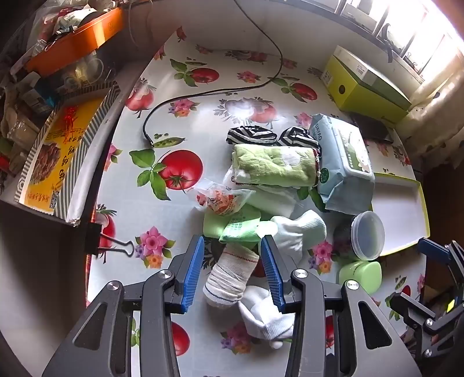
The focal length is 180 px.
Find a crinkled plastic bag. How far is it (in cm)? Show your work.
Position in the image: (223, 200)
Edges: (214, 213), (221, 184)
Apparent size = sqrt((221 - 214)**2 + (213 - 184)**2) = 30 px
Physical size ~ 3.7 cm
Distance = focal length * physical size / apparent size = 180 * 3.7 / 30 = 22.2 cm
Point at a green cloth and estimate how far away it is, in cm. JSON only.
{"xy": [286, 166], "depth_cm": 21.1}
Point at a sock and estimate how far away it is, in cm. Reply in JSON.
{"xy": [226, 283], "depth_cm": 17.7}
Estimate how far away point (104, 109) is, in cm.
28.6
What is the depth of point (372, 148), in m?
0.327
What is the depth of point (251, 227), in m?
0.187
